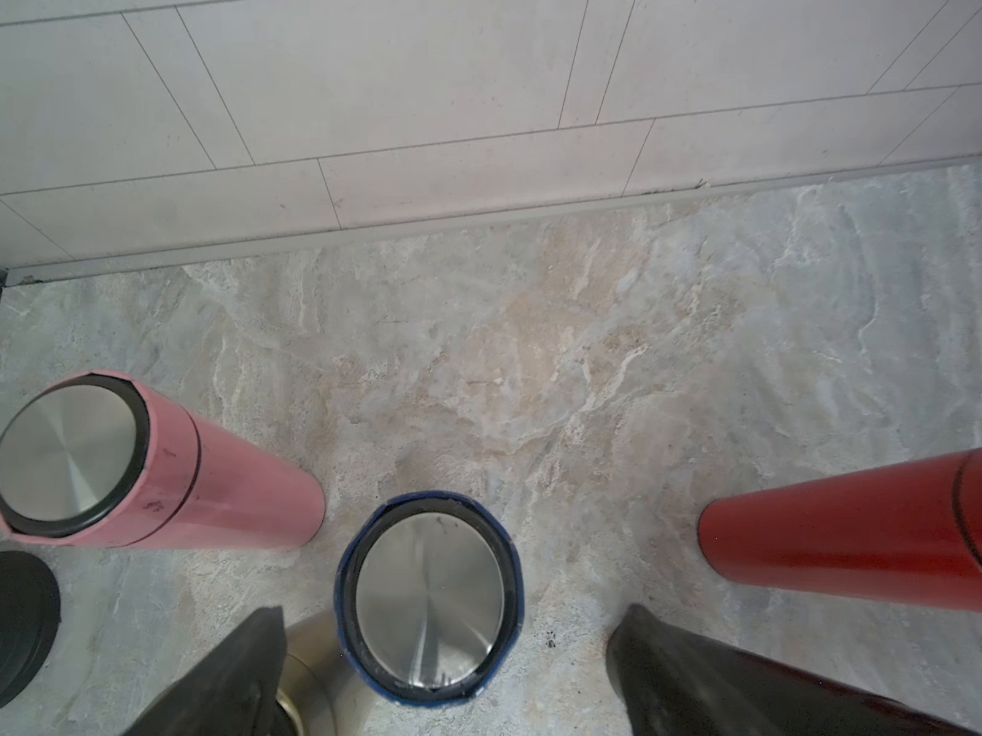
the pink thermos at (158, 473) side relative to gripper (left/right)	left
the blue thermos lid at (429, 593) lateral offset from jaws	left 0.3 inches
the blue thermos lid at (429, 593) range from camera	5.3 inches
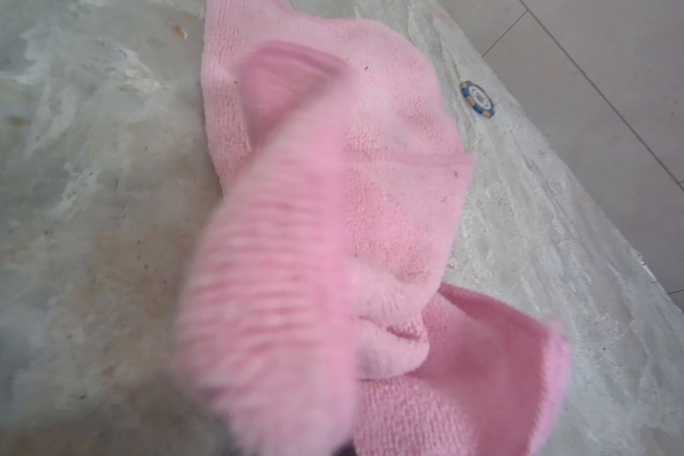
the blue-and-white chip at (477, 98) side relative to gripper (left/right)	right
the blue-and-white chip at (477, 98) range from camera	11.6 inches
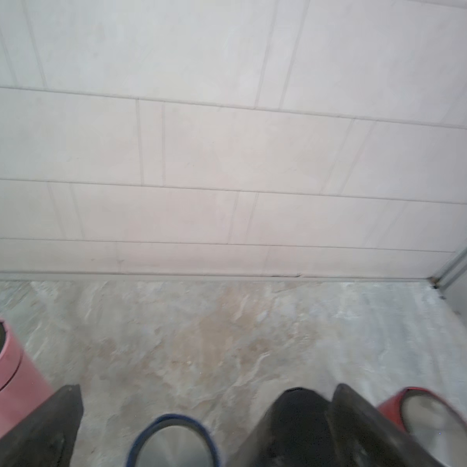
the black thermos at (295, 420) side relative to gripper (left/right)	right
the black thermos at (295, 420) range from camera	7.5 inches
